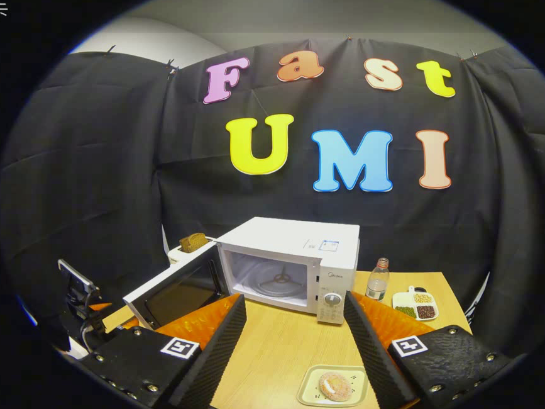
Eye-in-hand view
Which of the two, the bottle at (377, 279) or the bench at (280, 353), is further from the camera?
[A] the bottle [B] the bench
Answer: A
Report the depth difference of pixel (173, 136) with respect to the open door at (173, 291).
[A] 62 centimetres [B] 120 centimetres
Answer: A
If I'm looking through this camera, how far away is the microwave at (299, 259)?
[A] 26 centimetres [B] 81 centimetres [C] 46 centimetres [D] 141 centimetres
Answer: C
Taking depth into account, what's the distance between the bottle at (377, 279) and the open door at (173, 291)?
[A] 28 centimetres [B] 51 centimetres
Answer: B
